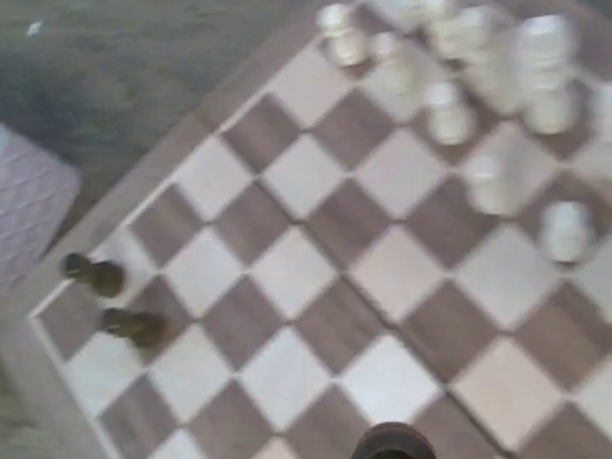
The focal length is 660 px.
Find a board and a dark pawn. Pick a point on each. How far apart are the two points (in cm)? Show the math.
Board: pixel (312, 255), depth ≈ 26.6 cm
Dark pawn: pixel (103, 275), depth ≈ 27.9 cm
Offset across the image ≈ 9.1 cm
Depth offset = 27.9 - 26.6 = 1.3 cm
Straight-line distance = √(offset across the image² + depth offset²) = √(9.1² + 1.3²) = 9.2 cm
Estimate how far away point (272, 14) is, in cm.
34.1
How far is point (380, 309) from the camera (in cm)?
25.1
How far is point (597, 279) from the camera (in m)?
0.23
